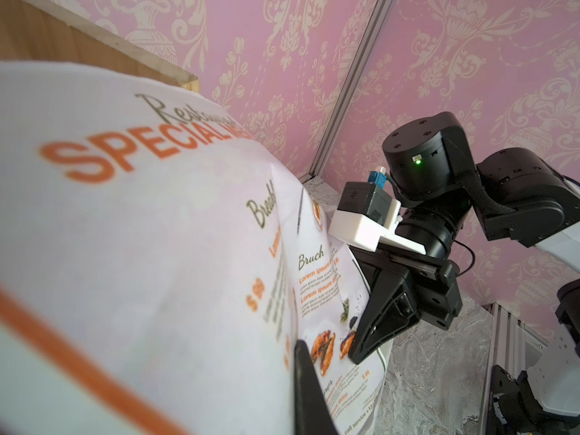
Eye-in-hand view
Query: Out of the point at (266, 59) and the point at (444, 342), which one is the farther away?
Result: the point at (444, 342)
Query: Out of the point at (274, 408) and the point at (303, 38), which one is the farther away?
Result: the point at (303, 38)
Query: Out of the point at (431, 401) and the point at (47, 172), which one is the farther away?
Result: the point at (431, 401)
